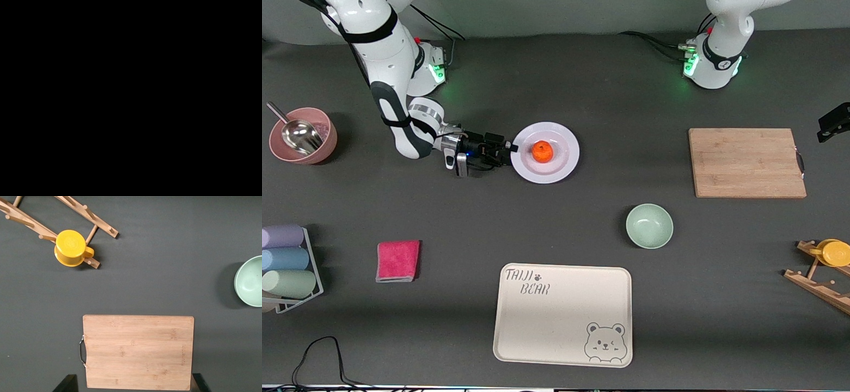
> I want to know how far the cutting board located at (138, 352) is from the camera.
About 59.6 cm
